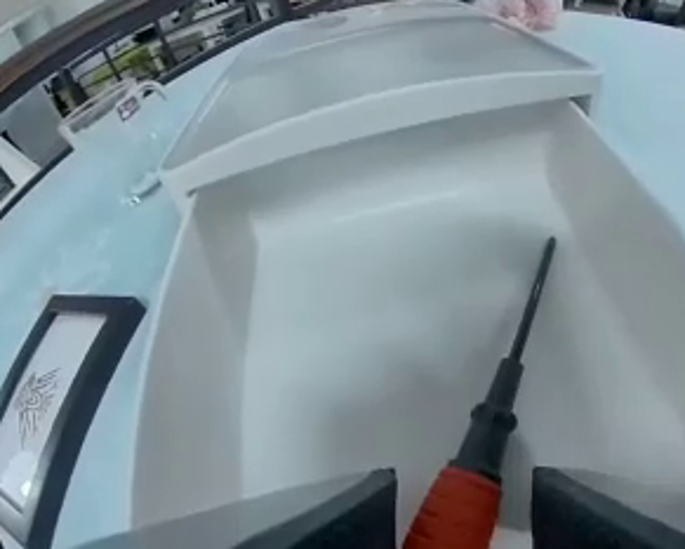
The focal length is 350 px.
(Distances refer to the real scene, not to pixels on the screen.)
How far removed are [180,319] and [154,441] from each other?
0.140ft

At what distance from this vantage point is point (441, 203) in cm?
18.4

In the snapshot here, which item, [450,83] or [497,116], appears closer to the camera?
[450,83]

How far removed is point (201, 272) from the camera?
0.480 ft

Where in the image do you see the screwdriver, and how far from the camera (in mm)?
[443, 545], 78 mm

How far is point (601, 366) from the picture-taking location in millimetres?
107

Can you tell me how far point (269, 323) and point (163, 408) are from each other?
0.071 m

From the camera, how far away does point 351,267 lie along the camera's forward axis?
17.8 cm

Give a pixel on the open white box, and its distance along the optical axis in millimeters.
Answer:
(276,347), 163 millimeters

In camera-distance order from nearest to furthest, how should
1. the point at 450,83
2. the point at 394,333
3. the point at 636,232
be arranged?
the point at 636,232, the point at 450,83, the point at 394,333

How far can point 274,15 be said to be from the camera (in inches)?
41.95

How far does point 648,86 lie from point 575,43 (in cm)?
17.6

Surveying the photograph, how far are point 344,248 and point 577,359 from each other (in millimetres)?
123

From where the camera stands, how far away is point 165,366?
0.113 m

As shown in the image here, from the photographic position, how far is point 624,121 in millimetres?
228

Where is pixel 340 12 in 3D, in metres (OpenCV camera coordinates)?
(-0.017, -0.249, 0.312)

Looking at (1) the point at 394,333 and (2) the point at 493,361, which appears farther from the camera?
(1) the point at 394,333

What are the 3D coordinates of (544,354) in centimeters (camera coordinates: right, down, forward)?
(7.7, 3.1, 11.9)

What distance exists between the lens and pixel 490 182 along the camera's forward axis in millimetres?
177
